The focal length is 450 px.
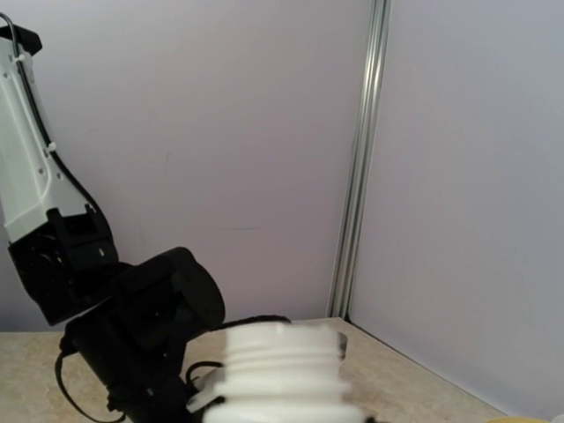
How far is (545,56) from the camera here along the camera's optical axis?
0.601m

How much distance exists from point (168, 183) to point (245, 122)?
18.3 centimetres

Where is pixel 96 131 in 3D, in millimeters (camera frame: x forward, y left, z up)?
(700, 296, 131)

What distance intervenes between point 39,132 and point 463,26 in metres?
0.717

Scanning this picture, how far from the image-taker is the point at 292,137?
88.4 cm

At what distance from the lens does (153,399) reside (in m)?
0.336

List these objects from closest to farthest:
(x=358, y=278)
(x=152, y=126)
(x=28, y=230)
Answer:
(x=28, y=230) → (x=152, y=126) → (x=358, y=278)

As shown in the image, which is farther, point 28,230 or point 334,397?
point 28,230

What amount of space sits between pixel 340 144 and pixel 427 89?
8.62 inches

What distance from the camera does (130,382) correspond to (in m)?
0.331

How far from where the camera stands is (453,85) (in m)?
0.762

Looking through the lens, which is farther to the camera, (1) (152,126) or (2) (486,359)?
(1) (152,126)

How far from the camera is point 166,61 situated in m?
0.735

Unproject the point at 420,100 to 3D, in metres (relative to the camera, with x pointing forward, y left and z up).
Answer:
(0.833, -0.277, 0.216)

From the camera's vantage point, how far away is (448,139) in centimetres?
77.0

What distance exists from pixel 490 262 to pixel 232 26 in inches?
23.71

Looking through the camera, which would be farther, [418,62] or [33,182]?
[418,62]

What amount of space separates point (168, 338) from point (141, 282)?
46 millimetres

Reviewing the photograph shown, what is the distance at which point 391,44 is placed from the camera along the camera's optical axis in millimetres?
913

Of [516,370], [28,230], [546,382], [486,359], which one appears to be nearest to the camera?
[28,230]

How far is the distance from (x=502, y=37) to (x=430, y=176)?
0.276 meters

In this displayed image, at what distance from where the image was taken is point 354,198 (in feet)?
3.170

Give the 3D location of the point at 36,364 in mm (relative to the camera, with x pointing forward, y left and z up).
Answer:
(562, 334, -211)
